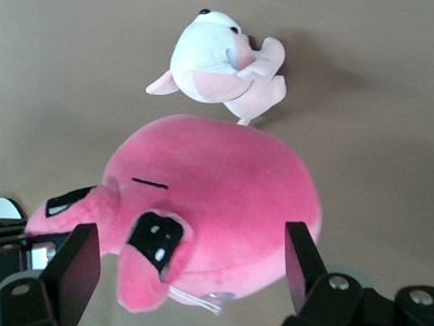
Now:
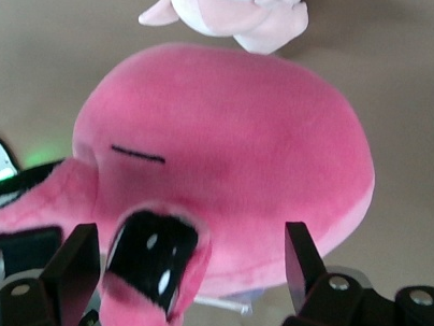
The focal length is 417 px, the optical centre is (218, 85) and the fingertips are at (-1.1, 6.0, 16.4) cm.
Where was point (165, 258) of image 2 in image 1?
[161, 239]
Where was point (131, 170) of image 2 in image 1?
[144, 193]
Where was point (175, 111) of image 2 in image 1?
[178, 156]
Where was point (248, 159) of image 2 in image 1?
[223, 190]
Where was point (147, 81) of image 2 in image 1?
[162, 136]
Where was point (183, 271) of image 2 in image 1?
[172, 253]
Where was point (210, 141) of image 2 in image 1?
[199, 176]
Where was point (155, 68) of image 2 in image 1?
[167, 129]
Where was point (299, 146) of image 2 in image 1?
[259, 186]
